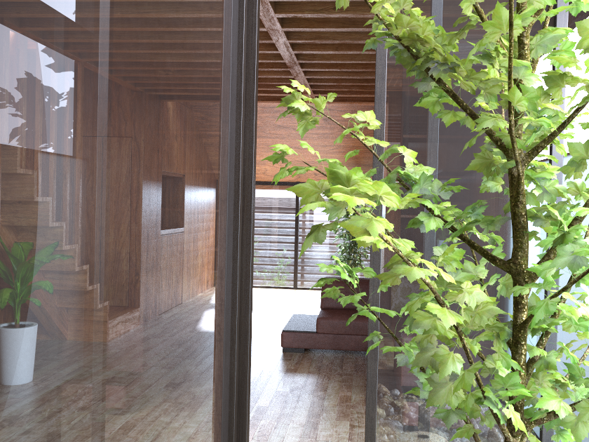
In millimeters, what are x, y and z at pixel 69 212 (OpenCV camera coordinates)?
(-421, -17, 1179)

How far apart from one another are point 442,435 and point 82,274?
1.88m

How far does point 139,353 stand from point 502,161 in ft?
3.53

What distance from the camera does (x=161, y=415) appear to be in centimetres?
175

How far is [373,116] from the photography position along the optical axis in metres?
2.02

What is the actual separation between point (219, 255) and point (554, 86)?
53.4 inches

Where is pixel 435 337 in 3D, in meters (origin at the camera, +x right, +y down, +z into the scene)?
(0.31, 0.26, 1.37)

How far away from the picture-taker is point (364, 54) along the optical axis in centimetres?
453

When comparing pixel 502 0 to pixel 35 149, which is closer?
pixel 35 149

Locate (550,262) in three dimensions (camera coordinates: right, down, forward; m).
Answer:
(0.57, 0.09, 1.38)

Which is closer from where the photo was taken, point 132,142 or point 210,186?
point 132,142

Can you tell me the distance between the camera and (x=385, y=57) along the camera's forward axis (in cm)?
257

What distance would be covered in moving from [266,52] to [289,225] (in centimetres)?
482

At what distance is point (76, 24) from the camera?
1.18 m

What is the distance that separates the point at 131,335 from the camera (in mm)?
1508

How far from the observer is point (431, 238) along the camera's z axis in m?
2.58

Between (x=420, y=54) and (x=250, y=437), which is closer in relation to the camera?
(x=420, y=54)

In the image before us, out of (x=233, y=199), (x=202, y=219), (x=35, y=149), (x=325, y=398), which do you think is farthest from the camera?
(x=325, y=398)

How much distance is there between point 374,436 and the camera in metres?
2.61

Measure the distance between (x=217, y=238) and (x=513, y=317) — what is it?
115 centimetres

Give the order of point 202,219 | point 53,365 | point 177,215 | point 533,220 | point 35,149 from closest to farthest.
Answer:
point 35,149 → point 53,365 → point 533,220 → point 177,215 → point 202,219

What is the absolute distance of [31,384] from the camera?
1.06 metres

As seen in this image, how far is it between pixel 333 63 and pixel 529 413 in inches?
144
